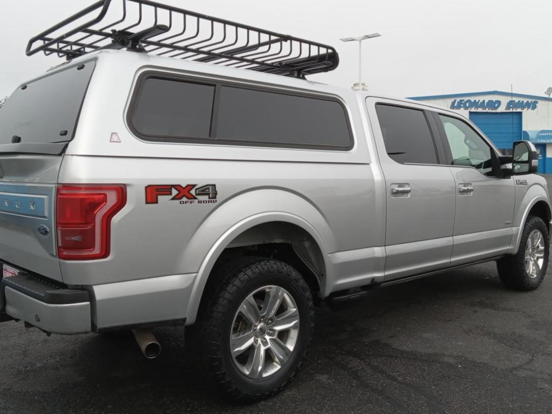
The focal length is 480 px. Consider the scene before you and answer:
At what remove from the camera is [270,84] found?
314 centimetres

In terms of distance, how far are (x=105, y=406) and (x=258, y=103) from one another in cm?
205

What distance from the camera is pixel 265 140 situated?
3008 millimetres

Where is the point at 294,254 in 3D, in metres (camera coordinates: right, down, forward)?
(0.13, 0.33, 3.32)

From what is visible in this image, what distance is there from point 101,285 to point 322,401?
150cm

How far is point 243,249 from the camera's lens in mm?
3098

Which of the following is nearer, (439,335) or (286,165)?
(286,165)

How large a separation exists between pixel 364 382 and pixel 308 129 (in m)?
1.72

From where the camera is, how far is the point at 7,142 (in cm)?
309

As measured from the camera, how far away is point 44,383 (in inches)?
125

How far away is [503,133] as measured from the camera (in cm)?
3903

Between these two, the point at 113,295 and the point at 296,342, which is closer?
the point at 113,295

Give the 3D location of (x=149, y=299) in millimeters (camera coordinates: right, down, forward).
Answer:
(-635, 465, 2424)

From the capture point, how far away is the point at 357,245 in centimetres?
344

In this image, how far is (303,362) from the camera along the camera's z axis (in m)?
3.20

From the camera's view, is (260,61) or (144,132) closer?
(144,132)

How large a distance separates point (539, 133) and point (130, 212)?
144 ft

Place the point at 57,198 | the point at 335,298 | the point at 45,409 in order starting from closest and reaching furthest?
1. the point at 57,198
2. the point at 45,409
3. the point at 335,298

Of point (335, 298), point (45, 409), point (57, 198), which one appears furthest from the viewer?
point (335, 298)

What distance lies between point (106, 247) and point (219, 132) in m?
0.93

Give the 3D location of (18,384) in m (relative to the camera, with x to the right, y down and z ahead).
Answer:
(-1.69, 1.17, 3.17)

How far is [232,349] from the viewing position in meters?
2.73

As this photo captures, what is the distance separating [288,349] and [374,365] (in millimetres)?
777
